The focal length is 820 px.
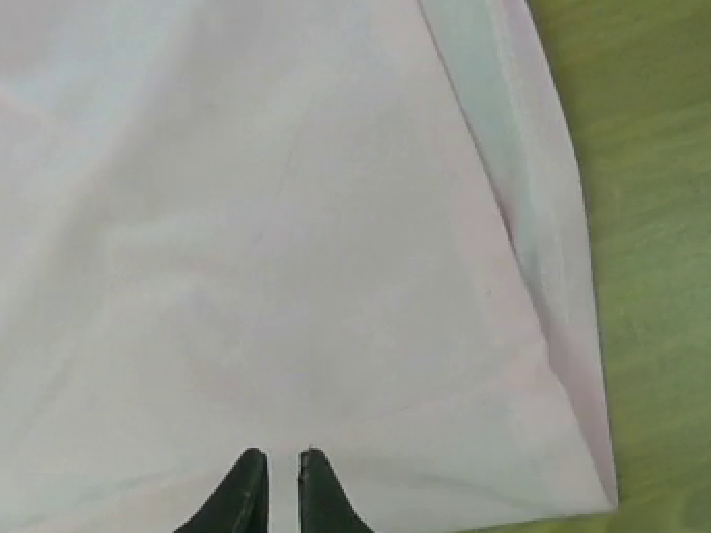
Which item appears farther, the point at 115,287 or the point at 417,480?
the point at 115,287

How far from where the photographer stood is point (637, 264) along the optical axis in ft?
0.892

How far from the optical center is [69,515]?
32.5 centimetres

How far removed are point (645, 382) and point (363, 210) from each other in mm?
115

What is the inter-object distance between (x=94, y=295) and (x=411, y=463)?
0.496ft

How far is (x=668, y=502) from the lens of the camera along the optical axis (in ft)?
0.841

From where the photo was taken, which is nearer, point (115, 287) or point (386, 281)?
point (386, 281)

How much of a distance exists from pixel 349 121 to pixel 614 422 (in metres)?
0.144

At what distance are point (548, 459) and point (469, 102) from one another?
12.8 cm

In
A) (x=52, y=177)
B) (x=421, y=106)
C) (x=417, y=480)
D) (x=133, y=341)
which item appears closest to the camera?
(x=417, y=480)

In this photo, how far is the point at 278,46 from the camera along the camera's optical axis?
327mm

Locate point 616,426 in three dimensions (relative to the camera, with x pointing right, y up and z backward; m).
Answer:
(0.085, -0.052, -0.265)

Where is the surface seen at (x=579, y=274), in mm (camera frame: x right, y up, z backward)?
(75, -3, -277)

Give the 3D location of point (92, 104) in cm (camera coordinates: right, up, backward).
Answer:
(-11.3, 6.9, -35.2)

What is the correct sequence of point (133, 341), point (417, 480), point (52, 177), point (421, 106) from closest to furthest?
1. point (417, 480)
2. point (421, 106)
3. point (133, 341)
4. point (52, 177)

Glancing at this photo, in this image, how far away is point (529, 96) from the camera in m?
0.293

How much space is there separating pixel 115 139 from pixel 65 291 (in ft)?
0.221

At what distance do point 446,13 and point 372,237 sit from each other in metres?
0.085

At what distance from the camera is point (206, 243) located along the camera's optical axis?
1.062 ft

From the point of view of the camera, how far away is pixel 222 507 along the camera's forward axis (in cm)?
11.2

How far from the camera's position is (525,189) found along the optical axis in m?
0.288

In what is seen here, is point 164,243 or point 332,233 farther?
point 164,243

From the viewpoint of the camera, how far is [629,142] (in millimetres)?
280
